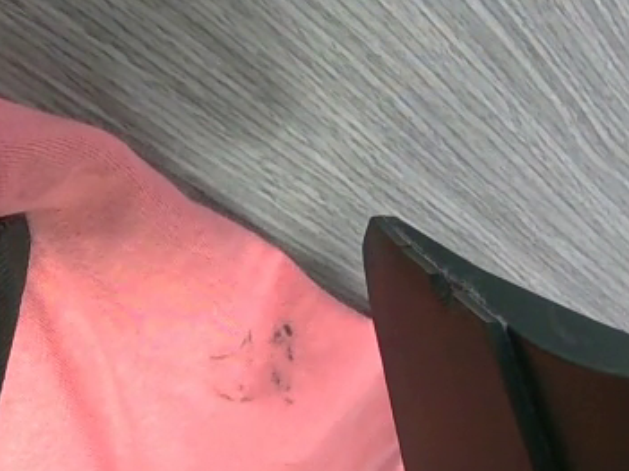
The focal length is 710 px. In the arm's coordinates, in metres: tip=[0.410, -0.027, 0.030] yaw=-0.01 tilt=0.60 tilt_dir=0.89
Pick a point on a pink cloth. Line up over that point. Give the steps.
Pink cloth: at (180, 425)
Going straight down, the gripper lands at: (175, 196)
Gap right in the image ≈ 0.002 m
Gap up in the image ≈ -0.073 m
Image right, in the arm's axes = (cos(yaw), sin(yaw)) = (cos(-0.01), sin(-0.01)) = (1.000, -0.010)
Image up, in the arm's axes = (-sin(yaw), cos(yaw)) = (0.010, 1.000)
Move = gap right × image right + gap up × image up = 0.002 × (1.000, -0.010) + (-0.073) × (0.010, 1.000) = (0.001, -0.073) m
Target = tip + move = (0.410, -0.027) + (0.001, -0.073) = (0.411, -0.100) m
Distance to move = √(0.001² + (-0.073)²) = 0.073 m
Lined up already (within 0.02 m)? 0.073 ≥ 0.02, so no
